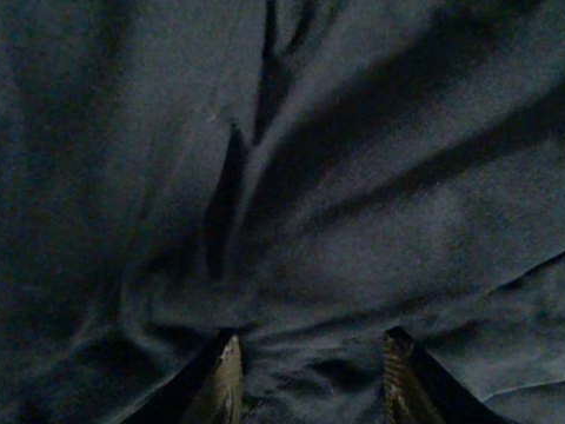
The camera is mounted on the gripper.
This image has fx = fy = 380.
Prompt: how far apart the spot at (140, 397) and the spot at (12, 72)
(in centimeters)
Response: 9 centimeters

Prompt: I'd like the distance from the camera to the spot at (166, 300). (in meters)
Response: 0.11 meters

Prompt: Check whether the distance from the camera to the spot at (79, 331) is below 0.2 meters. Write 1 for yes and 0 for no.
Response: 1

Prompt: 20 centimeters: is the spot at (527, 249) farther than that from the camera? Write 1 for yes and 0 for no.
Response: 0

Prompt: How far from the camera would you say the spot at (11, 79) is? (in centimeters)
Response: 10 centimeters

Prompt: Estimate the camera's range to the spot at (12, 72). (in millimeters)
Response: 95 millimeters

